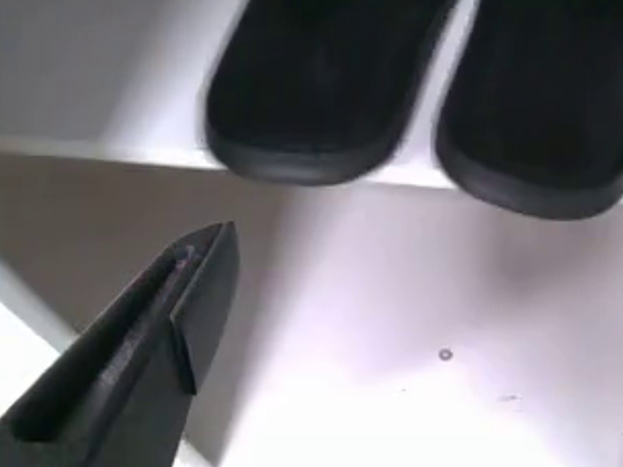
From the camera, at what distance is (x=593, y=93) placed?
0.220 m

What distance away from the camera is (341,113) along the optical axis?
0.780ft

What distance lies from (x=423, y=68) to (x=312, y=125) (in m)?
0.047

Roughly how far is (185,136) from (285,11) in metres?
0.060

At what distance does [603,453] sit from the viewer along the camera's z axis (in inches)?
15.06

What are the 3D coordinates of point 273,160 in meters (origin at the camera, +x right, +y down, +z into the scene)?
(-0.012, -0.024, 0.235)

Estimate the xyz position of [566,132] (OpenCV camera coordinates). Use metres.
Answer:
(0.085, -0.034, 0.215)

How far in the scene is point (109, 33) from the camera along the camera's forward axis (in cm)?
29.5

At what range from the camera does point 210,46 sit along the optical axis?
11.16 inches

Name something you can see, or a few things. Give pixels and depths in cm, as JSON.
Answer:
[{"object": "black slippers", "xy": [548, 64], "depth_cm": 22.9}]

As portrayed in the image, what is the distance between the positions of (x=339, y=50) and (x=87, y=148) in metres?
0.102

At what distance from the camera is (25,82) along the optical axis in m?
0.291

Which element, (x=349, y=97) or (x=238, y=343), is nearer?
(x=349, y=97)

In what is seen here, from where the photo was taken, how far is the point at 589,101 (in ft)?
0.718

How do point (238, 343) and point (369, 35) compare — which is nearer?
point (369, 35)

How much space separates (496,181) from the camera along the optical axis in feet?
0.701
